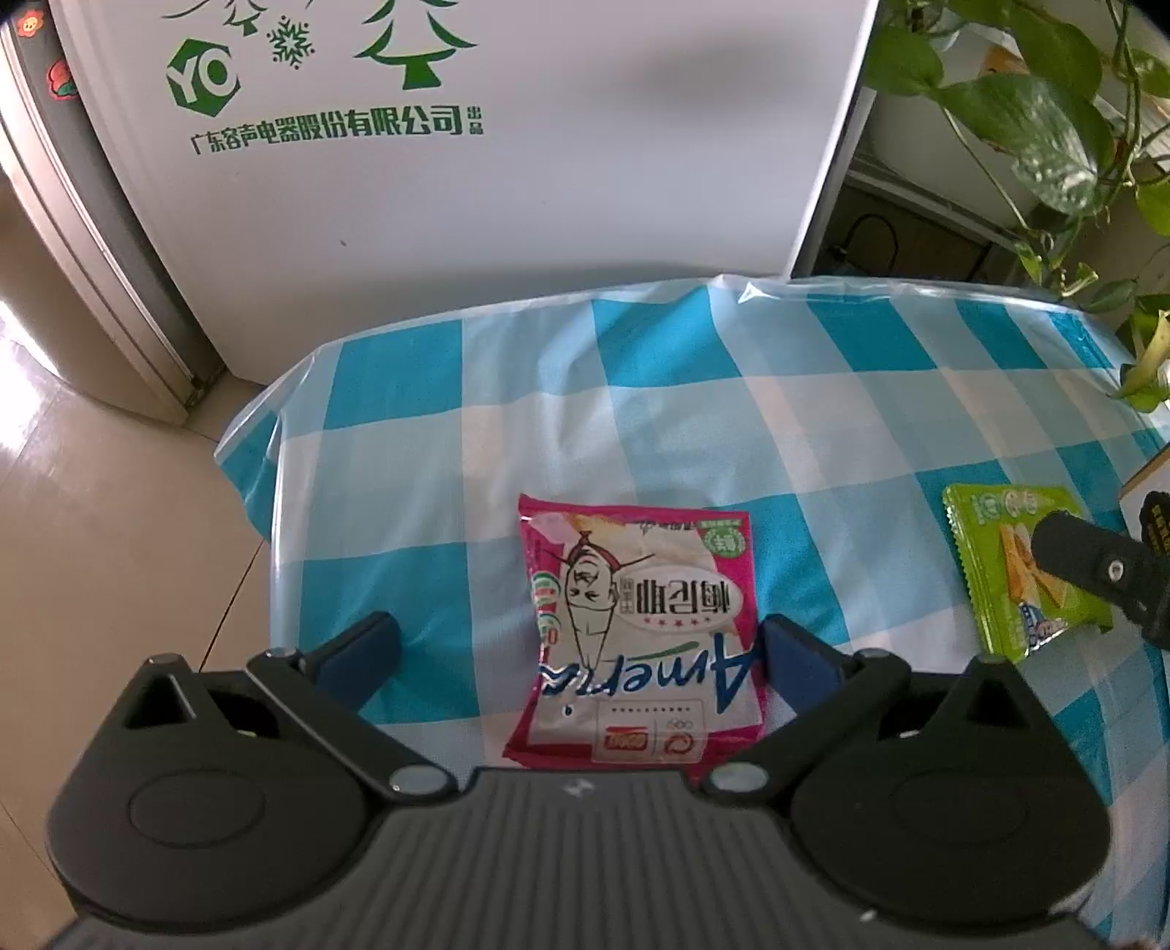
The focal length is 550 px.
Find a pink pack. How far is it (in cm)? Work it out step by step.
Location: (644, 636)
Endpoints: (540, 632), (757, 644)
Apparent size = √((757 - 540)² + (644 - 632)²) = 217 px
Real size ≈ 5.9 cm
Depth = focal length · real size / apparent size = 550 · 5.9 / 217 = 15.0 cm
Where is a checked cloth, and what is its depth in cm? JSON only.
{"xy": [659, 381], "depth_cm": 20.2}
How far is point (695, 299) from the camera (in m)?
0.227
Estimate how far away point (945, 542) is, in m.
0.167
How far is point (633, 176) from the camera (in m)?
0.215
